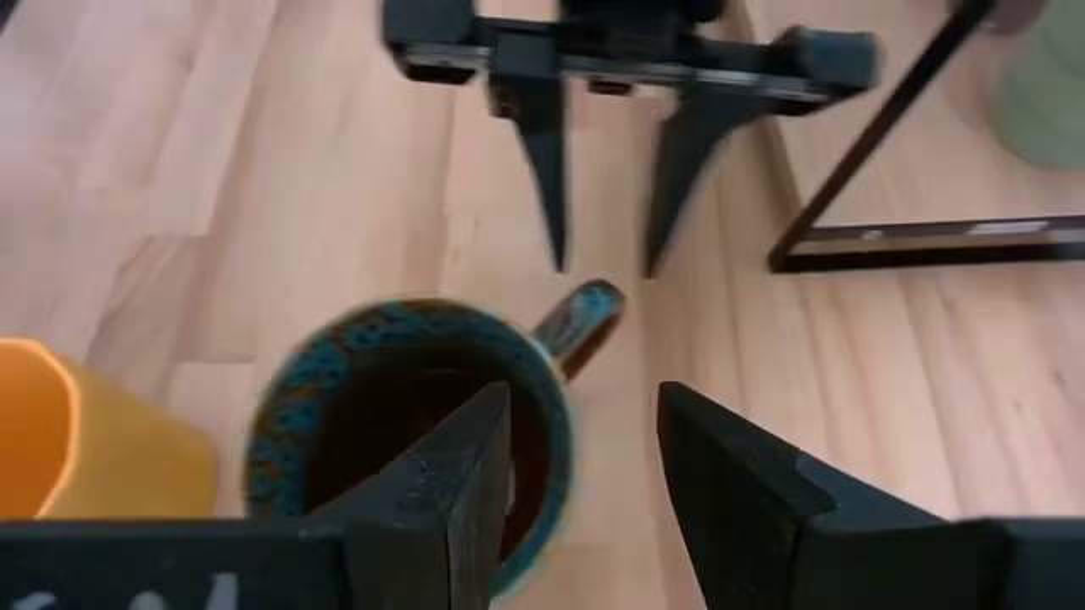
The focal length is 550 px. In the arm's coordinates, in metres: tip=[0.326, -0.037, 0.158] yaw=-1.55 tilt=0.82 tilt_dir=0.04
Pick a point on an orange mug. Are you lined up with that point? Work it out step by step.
Orange mug: pixel (104, 458)
Going straight down, the gripper lands at: (569, 505)
Offset right in the image ≈ -0.163 m
Offset up in the image ≈ 0.004 m
Image right, in the arm's axes = (cos(yaw), sin(yaw)) = (cos(-1.55), sin(-1.55)) = (0.021, -1.000)
Image up, in the arm's axes = (-sin(yaw), cos(yaw)) = (1.000, 0.021)
Move = offset right × image right + offset up × image up = -0.163 × (0.021, -1.000) + 0.004 × (1.000, 0.021) = (0.001, 0.163) m
Goal = tip + move = (0.326, -0.037) + (0.001, 0.163) = (0.327, 0.126) m
Distance to move = √(0.001² + 0.163²) = 0.163 m
Lined up (within 0.02 m)? 0.163 ≥ 0.02, so no
